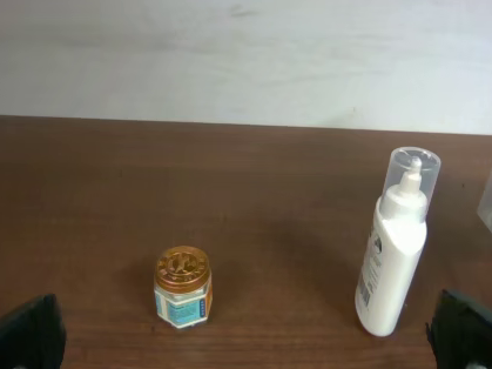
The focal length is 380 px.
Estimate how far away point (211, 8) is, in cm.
55.1
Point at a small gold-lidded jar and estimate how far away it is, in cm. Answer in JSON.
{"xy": [183, 292], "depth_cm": 26.6}
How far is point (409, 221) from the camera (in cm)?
23.8
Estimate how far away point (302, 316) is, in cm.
30.2
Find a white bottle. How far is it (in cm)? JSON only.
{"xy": [399, 229], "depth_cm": 23.9}
